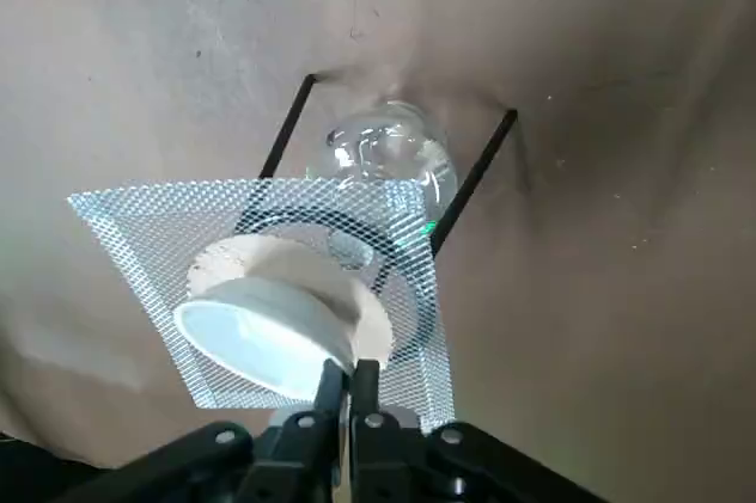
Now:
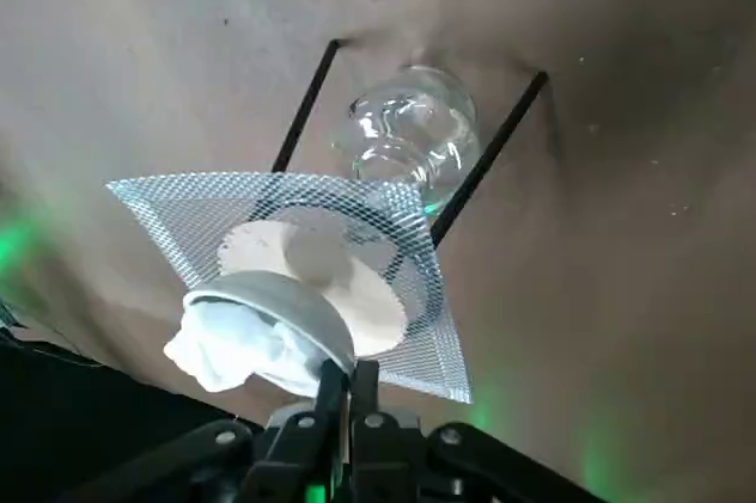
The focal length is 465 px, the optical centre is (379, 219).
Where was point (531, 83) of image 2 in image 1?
[503, 118]
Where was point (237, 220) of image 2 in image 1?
[213, 236]
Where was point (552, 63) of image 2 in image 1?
[522, 101]
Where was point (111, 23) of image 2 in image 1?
[75, 53]
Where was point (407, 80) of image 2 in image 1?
[383, 113]
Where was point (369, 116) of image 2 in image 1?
[345, 146]
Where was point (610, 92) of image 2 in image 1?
[576, 128]
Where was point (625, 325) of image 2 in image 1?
[594, 366]
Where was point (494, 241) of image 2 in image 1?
[465, 281]
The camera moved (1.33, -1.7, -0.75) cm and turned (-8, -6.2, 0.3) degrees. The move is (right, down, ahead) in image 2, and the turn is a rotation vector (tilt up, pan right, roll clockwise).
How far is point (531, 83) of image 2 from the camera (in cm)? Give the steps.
Match in image 1: (503, 118)
Lens distortion: small
Without the rotation = (503, 118) rotated by (8, 6.2, -0.3) degrees = (565, 41)
Parallax in y = 41 - 83 = -42 px
Pixels from centre = 41 - 219 = -178 px
Depth = (focal length · move down - pixels from centre · move ahead) / parallax = (465 · (-1.7) - (-178) · (-0.75)) / (-42) = (-790.5 - 133.5) / (-42) = -924 / (-42) = 22.0 cm
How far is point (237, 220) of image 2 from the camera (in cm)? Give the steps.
Match in image 1: (213, 236)
Lens distortion: small
Without the rotation = (213, 236) rotated by (8, 6.2, -0.3) degrees = (267, 172)
Parallax in y = 172 - 220 = -48 px
Pixels from centre = 172 - 219 = -47 px
Depth = (focal length · move down - pixels from centre · move ahead) / parallax = (465 · (-1.7) - (-47) · (-0.75)) / (-48) = (-790.5 - 35.25) / (-48) = -825.75 / (-48) = 17.2 cm
